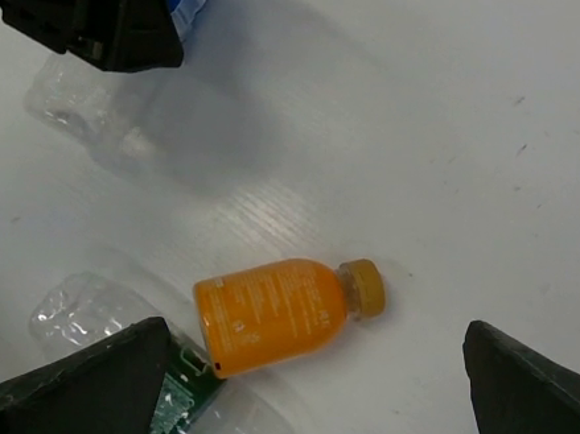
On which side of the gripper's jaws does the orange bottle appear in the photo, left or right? left
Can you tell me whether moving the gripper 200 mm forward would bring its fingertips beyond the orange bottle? yes
